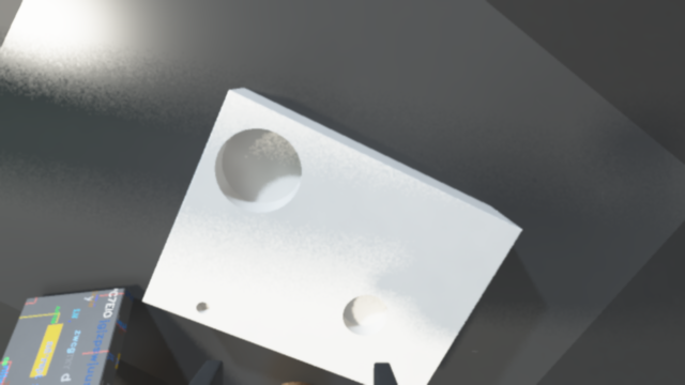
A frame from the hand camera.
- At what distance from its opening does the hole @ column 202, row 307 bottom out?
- ~0.006 meters.
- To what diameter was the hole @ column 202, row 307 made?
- ~0.007 meters.
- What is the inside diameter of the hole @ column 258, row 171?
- ~0.040 meters.
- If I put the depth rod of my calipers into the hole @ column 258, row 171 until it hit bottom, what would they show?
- ~0.016 meters.
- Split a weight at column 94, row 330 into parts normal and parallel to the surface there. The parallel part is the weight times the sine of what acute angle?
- ~55 degrees.
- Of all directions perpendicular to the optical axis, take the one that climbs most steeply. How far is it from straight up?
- ~74 degrees.
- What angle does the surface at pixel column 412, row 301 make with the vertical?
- ~90 degrees.
